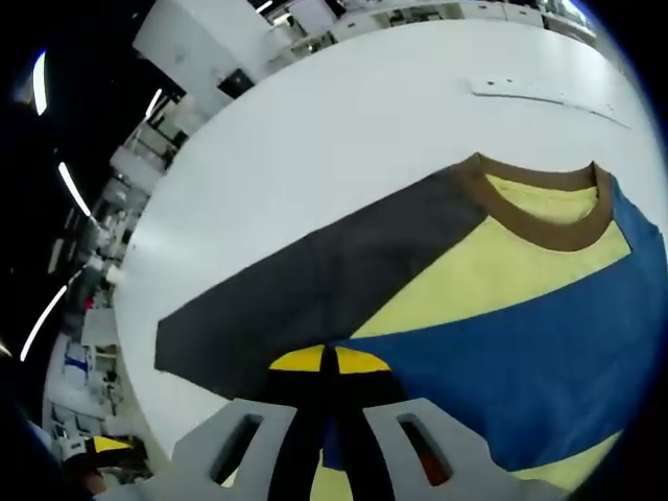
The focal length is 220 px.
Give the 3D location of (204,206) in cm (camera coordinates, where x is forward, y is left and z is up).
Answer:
(35.4, 23.1, 8.3)

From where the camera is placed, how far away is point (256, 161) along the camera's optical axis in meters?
0.312

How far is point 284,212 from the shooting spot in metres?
0.217

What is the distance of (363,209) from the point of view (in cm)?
16.6

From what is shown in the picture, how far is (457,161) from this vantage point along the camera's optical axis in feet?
0.467

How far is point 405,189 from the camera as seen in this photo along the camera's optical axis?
0.154m

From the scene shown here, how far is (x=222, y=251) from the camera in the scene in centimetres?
24.9

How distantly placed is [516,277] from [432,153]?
11.7cm

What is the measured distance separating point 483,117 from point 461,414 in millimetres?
236

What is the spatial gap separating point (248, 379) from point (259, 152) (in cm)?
31.9

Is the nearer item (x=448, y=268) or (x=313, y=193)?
(x=448, y=268)

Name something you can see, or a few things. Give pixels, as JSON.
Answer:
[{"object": "blue sleeve", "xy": [522, 355]}]

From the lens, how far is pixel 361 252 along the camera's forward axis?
0.151 meters

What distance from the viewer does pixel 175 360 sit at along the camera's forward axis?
0.218m

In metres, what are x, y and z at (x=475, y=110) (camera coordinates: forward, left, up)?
(0.151, -0.145, 0.141)

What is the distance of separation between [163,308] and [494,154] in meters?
0.482

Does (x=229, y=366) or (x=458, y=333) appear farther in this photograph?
(x=229, y=366)

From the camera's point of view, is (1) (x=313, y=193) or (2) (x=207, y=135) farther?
(2) (x=207, y=135)
